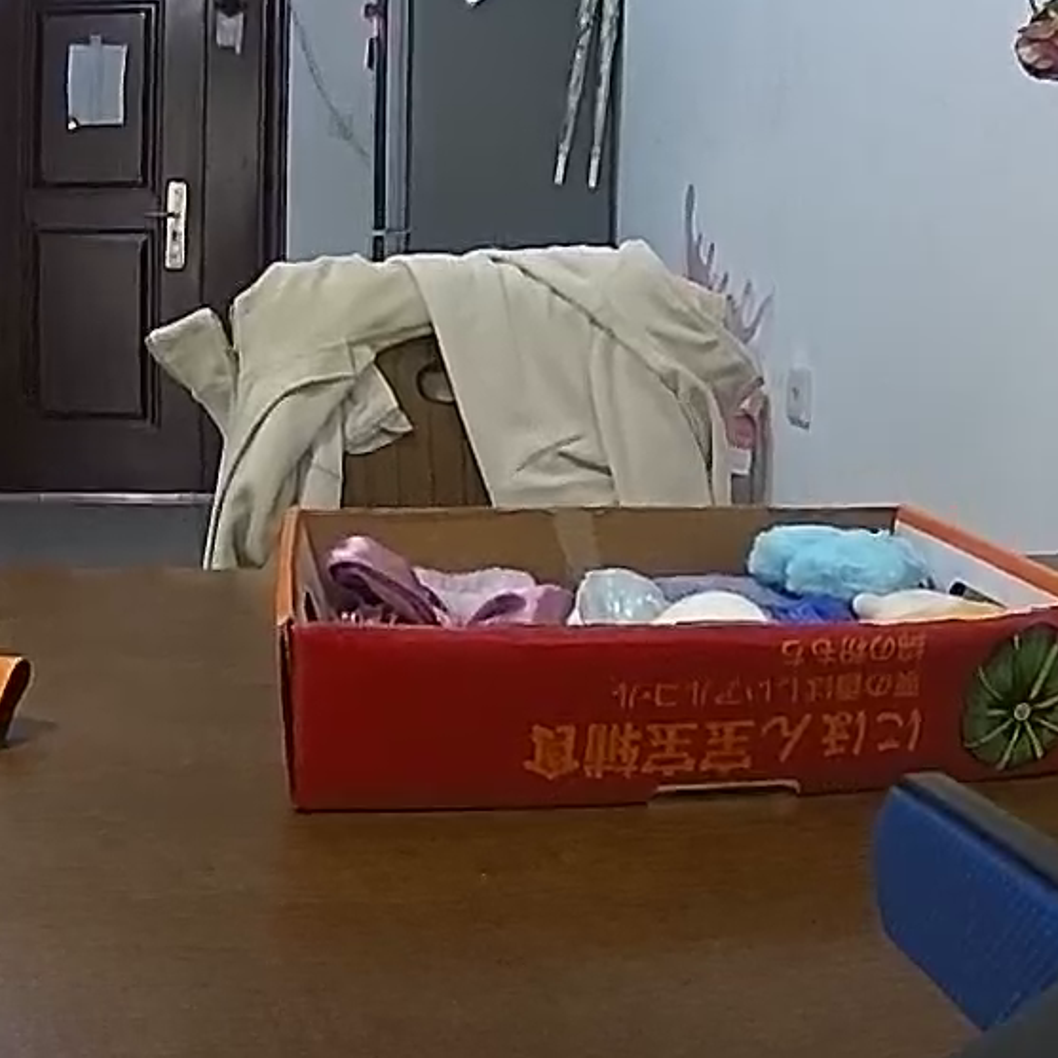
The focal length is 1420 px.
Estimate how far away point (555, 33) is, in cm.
326.4
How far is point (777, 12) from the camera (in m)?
2.240
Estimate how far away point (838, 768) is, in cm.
51.5
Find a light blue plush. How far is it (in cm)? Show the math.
Location: (796, 555)
Opposite edges: (751, 556), (924, 569)
Apparent size = √((924 − 751)² + (569 − 556)²) = 173 px
True size ≈ 8.4 cm
Distance from the camera = focal length × true size / apparent size = 1420 × 8.4 / 173 = 68.9 cm
